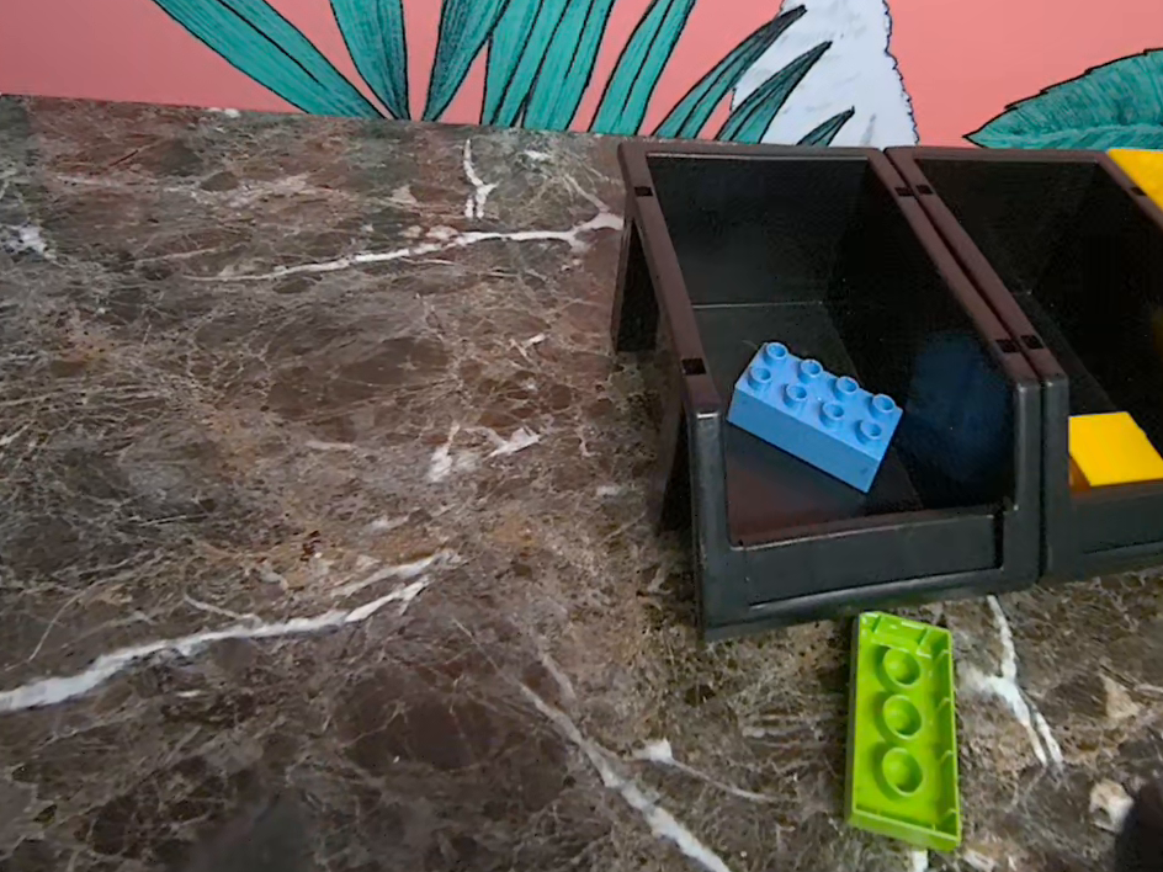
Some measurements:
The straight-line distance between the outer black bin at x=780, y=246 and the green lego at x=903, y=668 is 7.2 in.
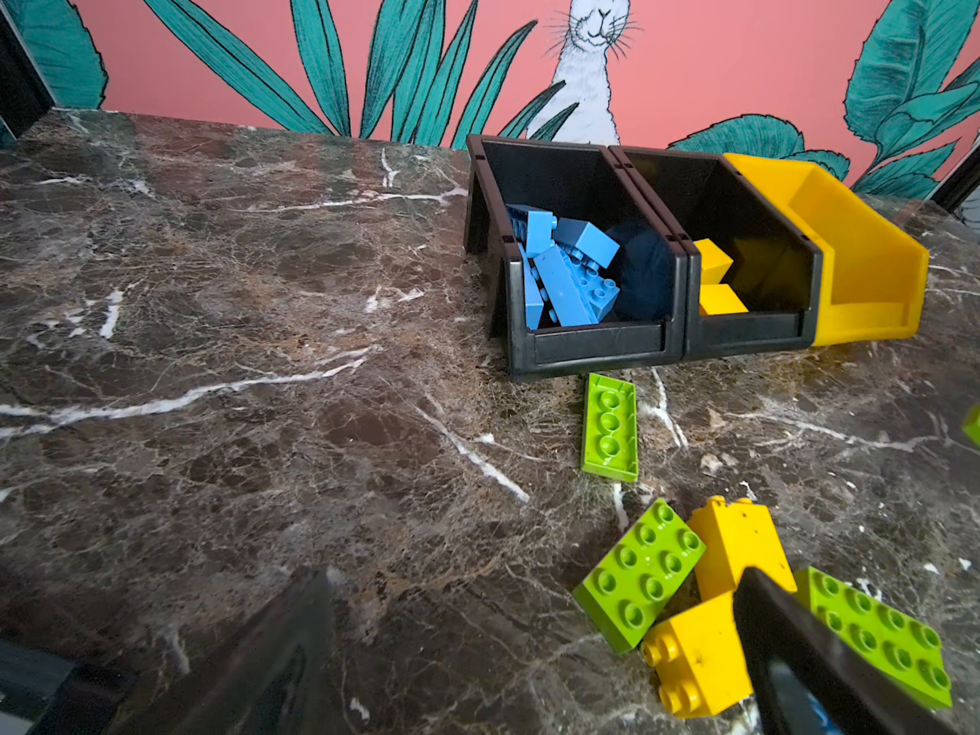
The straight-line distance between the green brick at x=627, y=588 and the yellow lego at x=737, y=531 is 2.5 in.
